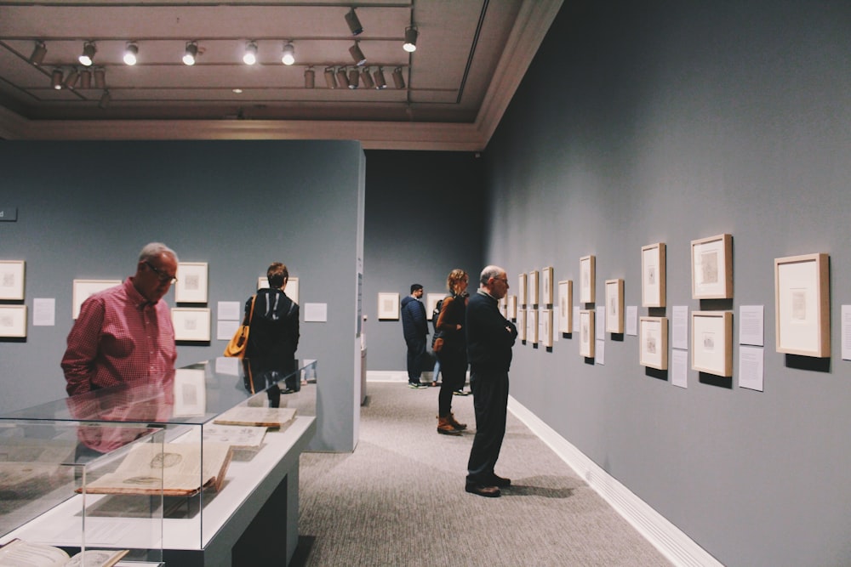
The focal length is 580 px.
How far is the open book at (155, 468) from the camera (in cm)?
147.1
